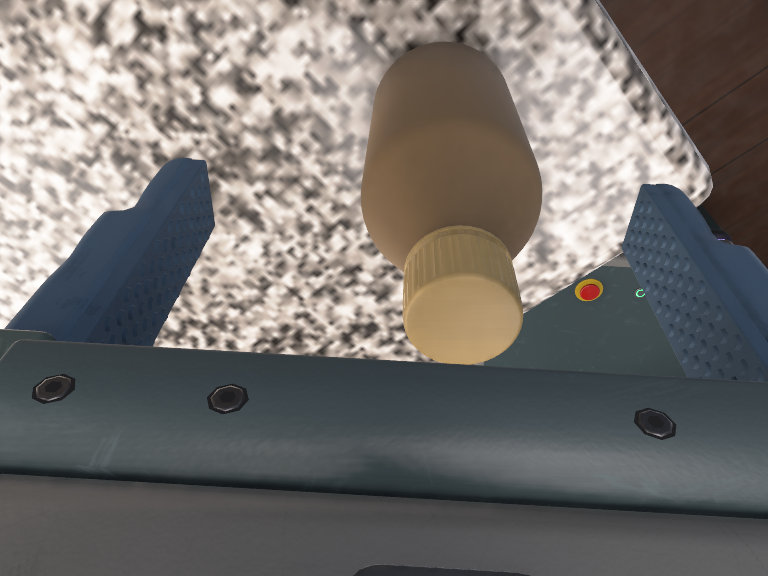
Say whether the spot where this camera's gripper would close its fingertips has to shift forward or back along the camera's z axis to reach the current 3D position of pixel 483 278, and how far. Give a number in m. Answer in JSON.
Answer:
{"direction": "back", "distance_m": 0.038}

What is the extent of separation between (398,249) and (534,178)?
0.137ft

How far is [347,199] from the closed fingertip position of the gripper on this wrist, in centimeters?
10.3

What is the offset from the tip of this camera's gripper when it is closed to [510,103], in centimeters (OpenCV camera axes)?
(3.0, -3.5, 2.7)

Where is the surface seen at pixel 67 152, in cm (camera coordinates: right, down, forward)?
(-13.1, -5.6, 25.3)

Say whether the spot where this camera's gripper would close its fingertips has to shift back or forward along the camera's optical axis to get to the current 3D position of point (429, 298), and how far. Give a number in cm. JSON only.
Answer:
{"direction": "back", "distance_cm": 3.5}

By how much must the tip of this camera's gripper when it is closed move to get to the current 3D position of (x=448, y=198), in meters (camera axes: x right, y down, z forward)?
(0.006, 0.001, -0.015)

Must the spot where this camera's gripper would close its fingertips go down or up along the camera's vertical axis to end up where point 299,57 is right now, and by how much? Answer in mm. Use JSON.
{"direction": "up", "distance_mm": 63}

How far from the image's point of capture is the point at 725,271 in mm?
122

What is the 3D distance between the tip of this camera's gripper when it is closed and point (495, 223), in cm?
2.4

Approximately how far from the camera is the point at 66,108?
242mm

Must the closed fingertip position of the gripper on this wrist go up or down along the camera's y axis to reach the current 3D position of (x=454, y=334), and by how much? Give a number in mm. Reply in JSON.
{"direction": "down", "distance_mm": 32}

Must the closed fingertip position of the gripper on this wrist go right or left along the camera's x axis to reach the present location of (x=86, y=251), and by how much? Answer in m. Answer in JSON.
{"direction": "left", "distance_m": 0.068}

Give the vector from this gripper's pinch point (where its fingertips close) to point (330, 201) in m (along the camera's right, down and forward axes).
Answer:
(-0.033, -0.015, 0.099)

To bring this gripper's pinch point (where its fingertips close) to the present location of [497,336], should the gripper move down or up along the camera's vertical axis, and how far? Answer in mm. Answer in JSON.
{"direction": "down", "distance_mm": 33}

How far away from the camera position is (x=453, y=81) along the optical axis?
18.1cm

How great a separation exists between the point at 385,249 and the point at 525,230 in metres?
0.038

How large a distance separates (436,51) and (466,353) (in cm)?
11.9

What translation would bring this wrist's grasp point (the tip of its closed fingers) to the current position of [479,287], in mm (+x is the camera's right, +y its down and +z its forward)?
(10, 22, -37)

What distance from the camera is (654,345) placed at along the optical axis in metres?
1.136
